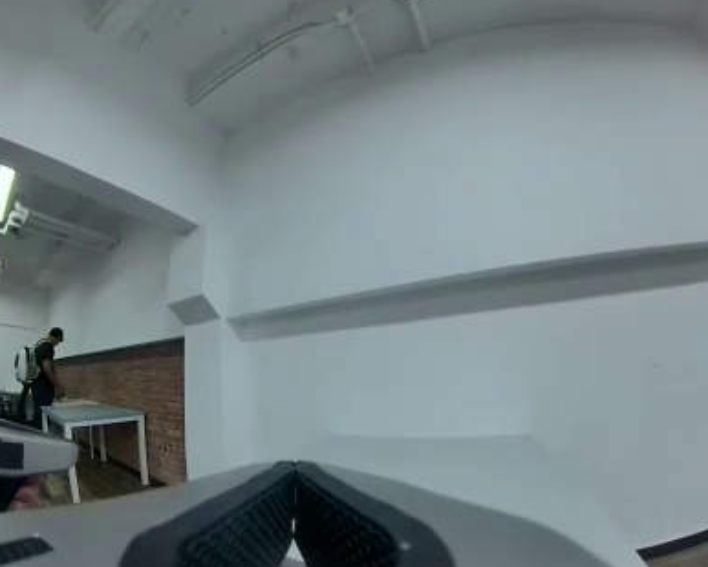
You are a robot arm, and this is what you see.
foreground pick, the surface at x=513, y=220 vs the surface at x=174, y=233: the surface at x=513, y=220
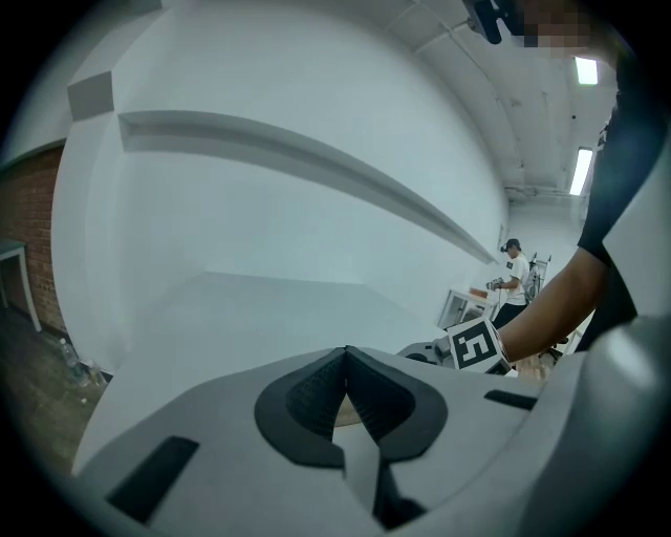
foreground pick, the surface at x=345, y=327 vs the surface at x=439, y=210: the surface at x=345, y=327
